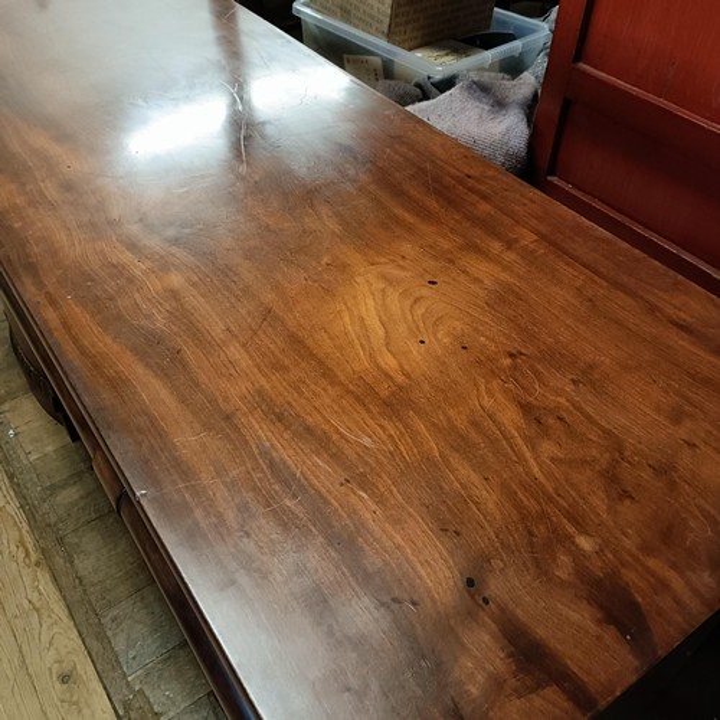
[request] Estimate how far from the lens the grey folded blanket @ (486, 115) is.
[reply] Looks like 8.2 ft.
